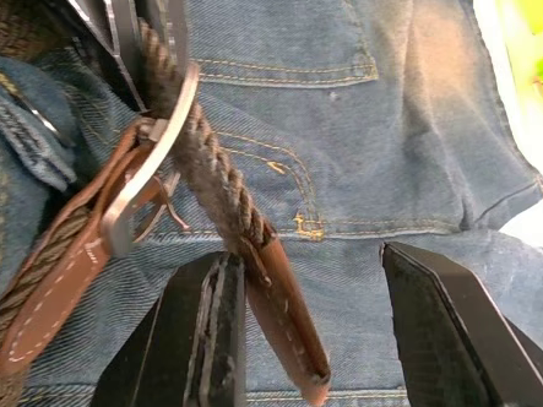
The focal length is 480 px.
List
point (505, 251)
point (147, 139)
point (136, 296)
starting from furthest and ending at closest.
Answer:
1. point (505, 251)
2. point (136, 296)
3. point (147, 139)

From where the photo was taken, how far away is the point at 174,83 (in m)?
0.11

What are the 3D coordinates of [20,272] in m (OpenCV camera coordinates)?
(-0.047, 0.013, 0.090)

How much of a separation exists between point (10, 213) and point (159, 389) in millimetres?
53

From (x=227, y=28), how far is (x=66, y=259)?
0.16 m

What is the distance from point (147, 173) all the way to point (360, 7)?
24.1 cm

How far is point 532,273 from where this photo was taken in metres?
0.33

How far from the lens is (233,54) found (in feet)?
0.71

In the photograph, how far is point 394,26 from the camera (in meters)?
0.32

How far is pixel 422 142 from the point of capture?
0.29 metres

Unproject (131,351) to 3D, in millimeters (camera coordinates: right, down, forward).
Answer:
(-20, 21, 68)

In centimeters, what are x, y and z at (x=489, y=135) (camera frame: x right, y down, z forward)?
(17.3, -5.4, 38.4)

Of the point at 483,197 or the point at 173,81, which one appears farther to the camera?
the point at 483,197

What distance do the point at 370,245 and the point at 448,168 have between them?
0.343 feet

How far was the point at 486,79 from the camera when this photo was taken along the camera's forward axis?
414 millimetres

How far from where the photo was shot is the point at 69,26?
10.8 centimetres

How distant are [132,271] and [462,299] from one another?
0.341 ft

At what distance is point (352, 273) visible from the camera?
213 mm

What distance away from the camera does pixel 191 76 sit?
0.353 ft

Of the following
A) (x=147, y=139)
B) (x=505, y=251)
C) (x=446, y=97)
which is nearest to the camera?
(x=147, y=139)

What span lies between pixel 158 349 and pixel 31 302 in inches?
1.38

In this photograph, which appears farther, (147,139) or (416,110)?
(416,110)
